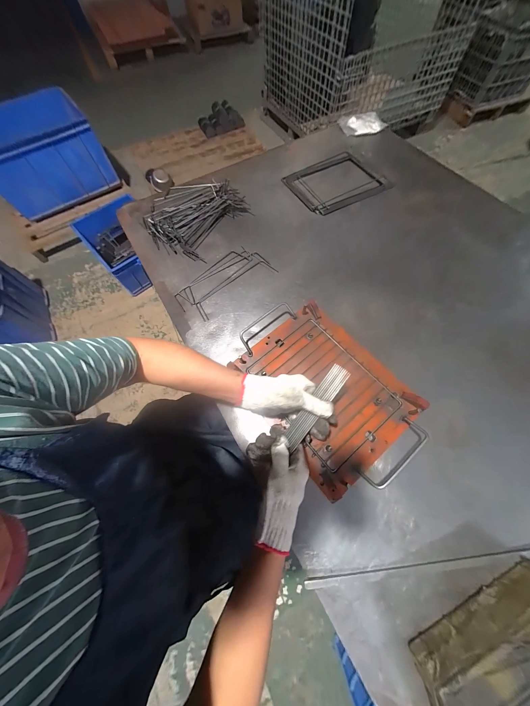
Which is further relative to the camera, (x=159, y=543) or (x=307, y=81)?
(x=307, y=81)

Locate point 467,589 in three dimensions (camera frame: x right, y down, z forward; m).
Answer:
(0.294, 0.344, 0.331)

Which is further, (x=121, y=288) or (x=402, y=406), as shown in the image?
(x=121, y=288)

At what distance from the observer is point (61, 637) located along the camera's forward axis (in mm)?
157

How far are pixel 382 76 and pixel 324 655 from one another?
2.892 m

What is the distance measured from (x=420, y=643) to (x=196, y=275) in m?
0.751

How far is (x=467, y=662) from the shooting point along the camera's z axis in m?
0.258

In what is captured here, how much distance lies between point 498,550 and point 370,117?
47.95 inches

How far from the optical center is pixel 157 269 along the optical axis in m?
0.596

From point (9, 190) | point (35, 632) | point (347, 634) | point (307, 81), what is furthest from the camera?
point (307, 81)

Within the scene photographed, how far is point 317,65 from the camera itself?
1.398 m

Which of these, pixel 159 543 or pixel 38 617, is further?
pixel 159 543

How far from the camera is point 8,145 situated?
4.319 feet

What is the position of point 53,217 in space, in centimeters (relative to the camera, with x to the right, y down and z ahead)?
(-142.9, -91.8, 154.2)

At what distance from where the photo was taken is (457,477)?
38.8 cm

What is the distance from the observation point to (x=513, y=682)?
29.0cm

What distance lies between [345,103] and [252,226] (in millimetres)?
1676

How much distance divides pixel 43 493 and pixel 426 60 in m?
2.550

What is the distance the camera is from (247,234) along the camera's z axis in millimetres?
632

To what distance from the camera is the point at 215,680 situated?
24.5 cm

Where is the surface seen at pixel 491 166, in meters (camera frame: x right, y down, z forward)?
(1.605, -1.323, 1.615)

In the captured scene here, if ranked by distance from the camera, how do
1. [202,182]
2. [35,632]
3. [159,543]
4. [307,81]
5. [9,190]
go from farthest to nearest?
[307,81], [9,190], [202,182], [159,543], [35,632]

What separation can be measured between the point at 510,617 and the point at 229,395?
17.71 inches
